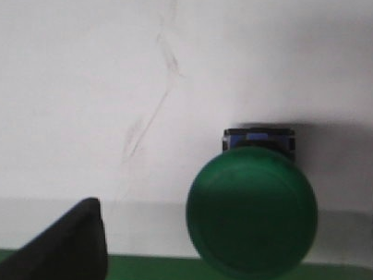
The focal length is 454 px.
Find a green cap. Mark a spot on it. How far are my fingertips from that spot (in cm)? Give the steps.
Where the fingertips would meet: pixel (246, 227), depth: about 11.7 cm
Green cap: pixel (253, 211), depth: about 13.2 cm
Ahead = object depth - fingertip depth = 13.2 - 11.7 = 1.5 cm
Right of the fingertips: about 0.2 cm
Down from the fingertips: about 0.0 cm
Distance = sqrt(ahead^2 + right^2 + down^2) = sqrt(1.5^2 + 0.2^2 + 0.0^2) = 1.5 cm
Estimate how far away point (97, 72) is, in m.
0.214
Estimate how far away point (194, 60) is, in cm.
21.0
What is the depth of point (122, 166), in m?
0.213
